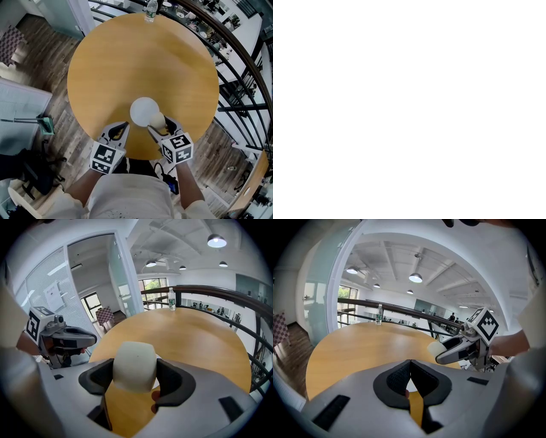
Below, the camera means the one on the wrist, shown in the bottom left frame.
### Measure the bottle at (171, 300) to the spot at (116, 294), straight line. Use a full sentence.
From the bottle at (171, 300) to the spot at (116, 294) it is 3.65 meters.

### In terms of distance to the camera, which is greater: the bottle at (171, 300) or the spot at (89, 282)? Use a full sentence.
Of the bottle at (171, 300) and the spot at (89, 282), the camera is farther from the spot at (89, 282).

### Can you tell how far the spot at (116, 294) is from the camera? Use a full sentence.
The z-distance from the camera to the spot at (116, 294) is 3.46 meters.

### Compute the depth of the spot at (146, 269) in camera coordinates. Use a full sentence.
Judging by eye, the spot at (146, 269) is 3.33 meters from the camera.

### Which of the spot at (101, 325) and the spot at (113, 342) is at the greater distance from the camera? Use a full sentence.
Between the spot at (101, 325) and the spot at (113, 342), the more distant from the lens is the spot at (101, 325).

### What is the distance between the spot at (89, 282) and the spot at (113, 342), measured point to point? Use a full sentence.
As the crow flies, the spot at (89, 282) to the spot at (113, 342) is 4.00 meters.

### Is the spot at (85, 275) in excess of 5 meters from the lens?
no

